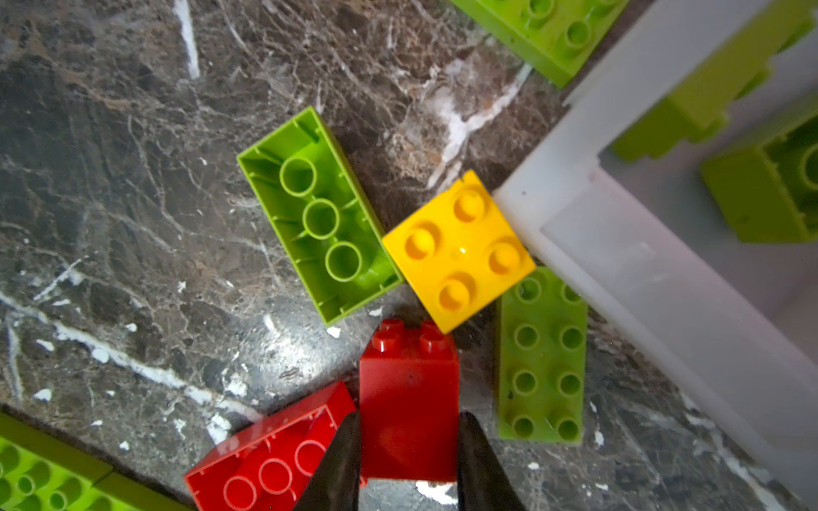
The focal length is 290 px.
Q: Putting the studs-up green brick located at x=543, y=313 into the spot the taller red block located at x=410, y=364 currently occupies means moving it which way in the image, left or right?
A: left
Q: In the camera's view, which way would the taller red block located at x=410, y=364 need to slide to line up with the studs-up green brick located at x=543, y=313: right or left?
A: right
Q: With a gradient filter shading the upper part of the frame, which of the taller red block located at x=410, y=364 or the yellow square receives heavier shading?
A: the yellow square
